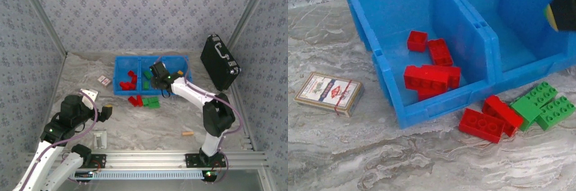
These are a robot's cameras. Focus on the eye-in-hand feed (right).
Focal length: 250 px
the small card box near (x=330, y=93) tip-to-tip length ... 0.092 metres
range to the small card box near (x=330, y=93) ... 0.381 metres
